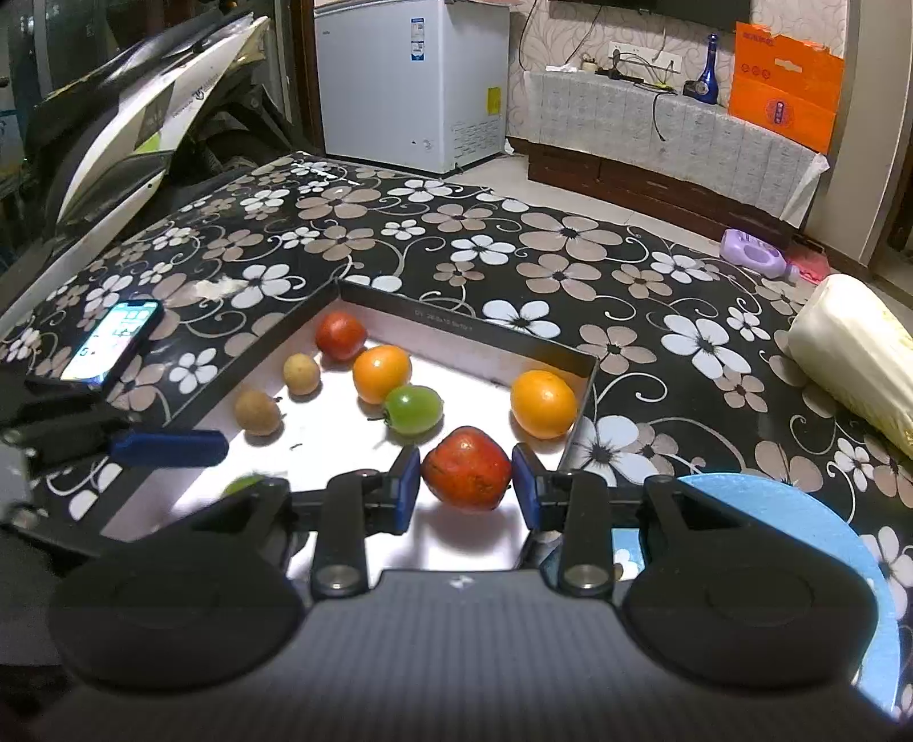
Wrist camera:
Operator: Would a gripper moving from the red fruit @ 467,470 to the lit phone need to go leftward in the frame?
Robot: yes
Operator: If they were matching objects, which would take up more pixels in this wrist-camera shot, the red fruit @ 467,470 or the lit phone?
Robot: the red fruit
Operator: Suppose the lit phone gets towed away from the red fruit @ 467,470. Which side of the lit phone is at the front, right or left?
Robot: left
